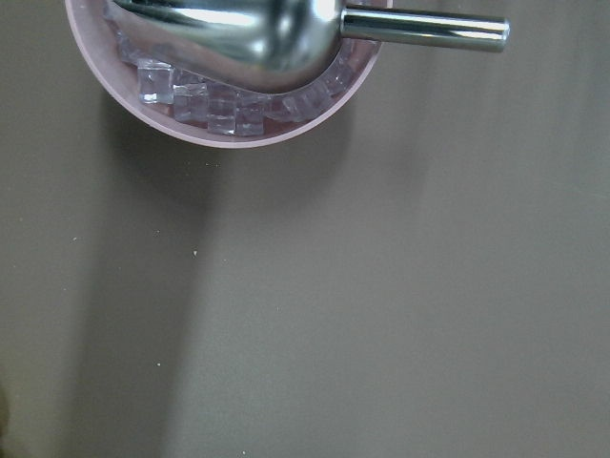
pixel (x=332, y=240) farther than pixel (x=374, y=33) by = 11.1 cm
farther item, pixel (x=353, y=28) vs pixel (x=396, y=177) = Pixel (x=396, y=177)
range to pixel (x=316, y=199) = 37.1 cm
